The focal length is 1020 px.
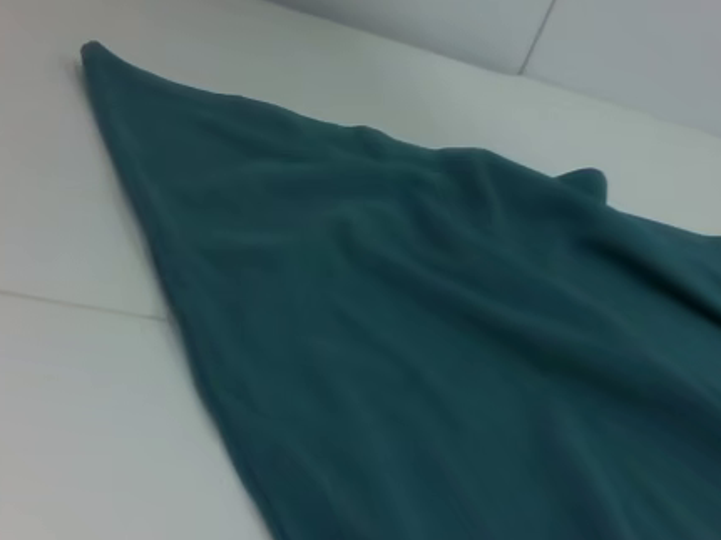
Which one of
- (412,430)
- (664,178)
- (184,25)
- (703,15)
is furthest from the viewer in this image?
(703,15)

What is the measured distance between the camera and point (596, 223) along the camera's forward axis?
61.1 cm

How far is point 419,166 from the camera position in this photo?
0.615 meters

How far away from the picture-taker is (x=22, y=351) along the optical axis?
0.314 m

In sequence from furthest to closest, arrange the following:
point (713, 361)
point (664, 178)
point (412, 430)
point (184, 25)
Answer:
point (664, 178) → point (184, 25) → point (713, 361) → point (412, 430)

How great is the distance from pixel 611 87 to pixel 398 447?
80.2 cm

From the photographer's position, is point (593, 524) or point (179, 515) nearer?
point (179, 515)

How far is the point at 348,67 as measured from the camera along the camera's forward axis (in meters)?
0.805

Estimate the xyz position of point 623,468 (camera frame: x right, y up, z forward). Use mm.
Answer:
(100, -76, 392)

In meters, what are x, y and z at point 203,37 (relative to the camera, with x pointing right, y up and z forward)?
(-0.110, 0.163, 0.720)

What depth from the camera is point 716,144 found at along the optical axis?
1.087 meters

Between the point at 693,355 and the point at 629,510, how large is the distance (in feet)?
0.594

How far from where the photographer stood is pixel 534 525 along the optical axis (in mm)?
333

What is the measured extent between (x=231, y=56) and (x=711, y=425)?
416 mm

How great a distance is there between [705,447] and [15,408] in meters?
0.281

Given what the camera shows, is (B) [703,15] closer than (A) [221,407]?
No

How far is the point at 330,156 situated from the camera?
580 millimetres

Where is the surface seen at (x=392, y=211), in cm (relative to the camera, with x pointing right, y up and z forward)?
(1.7, 3.1, 53.6)

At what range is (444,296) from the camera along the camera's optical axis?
464 mm

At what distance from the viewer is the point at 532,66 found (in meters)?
1.030

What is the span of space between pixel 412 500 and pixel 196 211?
18.6 centimetres

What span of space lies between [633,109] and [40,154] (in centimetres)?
77.5

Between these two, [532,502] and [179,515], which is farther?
[532,502]
